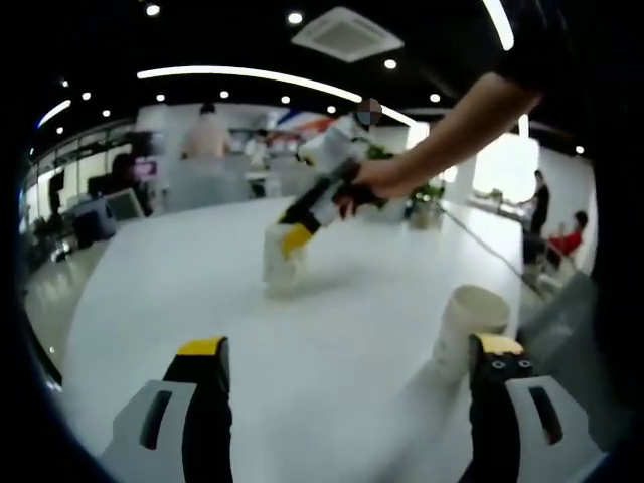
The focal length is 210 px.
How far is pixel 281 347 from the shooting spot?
0.243 meters

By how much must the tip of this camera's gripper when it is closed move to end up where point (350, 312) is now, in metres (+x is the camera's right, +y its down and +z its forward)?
(0.012, 0.050, 0.200)

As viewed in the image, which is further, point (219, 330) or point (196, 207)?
point (196, 207)

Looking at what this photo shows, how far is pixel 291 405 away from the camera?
0.170 meters

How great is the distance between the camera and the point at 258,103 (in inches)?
161.38

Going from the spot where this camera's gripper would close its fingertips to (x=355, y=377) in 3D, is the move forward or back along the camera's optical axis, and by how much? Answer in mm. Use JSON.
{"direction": "forward", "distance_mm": 87}

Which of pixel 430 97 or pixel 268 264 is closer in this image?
pixel 268 264

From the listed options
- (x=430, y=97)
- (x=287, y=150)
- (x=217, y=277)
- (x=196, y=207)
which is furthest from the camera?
(x=287, y=150)

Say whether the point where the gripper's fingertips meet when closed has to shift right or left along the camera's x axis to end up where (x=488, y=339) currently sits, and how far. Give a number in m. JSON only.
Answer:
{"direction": "right", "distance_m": 0.078}

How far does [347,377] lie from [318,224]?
0.207 m

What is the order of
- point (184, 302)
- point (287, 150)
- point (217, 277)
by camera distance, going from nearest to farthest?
1. point (184, 302)
2. point (217, 277)
3. point (287, 150)

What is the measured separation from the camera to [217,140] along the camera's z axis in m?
1.800

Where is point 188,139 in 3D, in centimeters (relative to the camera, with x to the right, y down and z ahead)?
(-164.8, -114.7, 160.2)

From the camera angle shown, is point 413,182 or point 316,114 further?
point 316,114

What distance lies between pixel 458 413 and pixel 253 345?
260 millimetres

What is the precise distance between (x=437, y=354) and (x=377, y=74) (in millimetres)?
4547

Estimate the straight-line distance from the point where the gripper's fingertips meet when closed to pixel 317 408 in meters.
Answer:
0.122

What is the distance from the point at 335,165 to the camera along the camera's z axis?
0.298m

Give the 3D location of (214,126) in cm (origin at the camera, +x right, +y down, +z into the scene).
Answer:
(-139.3, -130.6, 172.0)

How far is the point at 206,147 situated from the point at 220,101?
10.735 feet

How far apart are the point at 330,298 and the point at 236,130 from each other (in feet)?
17.403

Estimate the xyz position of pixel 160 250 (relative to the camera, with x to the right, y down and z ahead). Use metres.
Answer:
(-0.511, 0.006, 0.433)

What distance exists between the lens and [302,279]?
0.404 m

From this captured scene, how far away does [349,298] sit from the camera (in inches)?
14.11

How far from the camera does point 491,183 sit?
14.100 feet

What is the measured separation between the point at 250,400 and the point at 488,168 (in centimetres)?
596.9

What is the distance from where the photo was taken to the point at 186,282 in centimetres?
33.2
